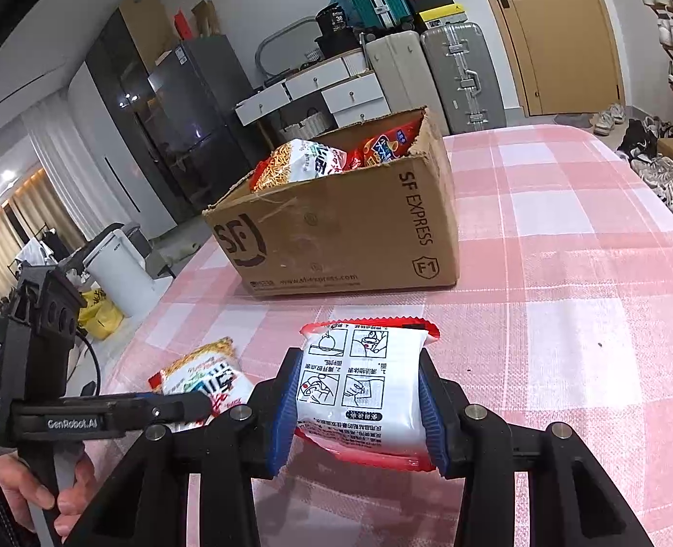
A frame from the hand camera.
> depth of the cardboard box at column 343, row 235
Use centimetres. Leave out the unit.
19.7
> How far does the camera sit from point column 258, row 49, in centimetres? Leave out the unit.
186.1
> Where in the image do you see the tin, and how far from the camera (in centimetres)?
not in the image
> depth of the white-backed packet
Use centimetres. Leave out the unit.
9.3
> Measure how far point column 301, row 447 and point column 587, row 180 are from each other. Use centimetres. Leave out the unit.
35.4
